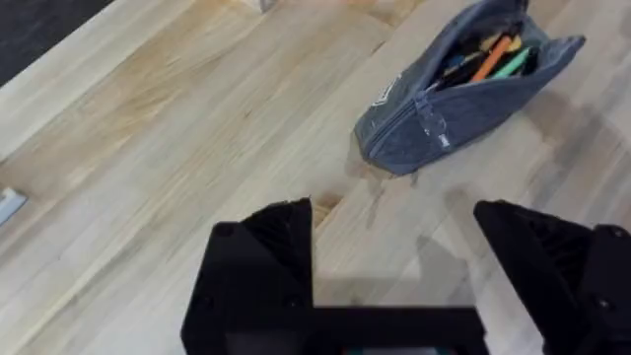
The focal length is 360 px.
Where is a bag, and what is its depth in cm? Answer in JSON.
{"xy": [455, 97], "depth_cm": 30.8}
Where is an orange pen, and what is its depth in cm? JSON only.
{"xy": [493, 59], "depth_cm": 36.9}
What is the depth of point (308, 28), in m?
0.447
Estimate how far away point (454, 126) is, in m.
0.338
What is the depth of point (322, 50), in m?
0.434
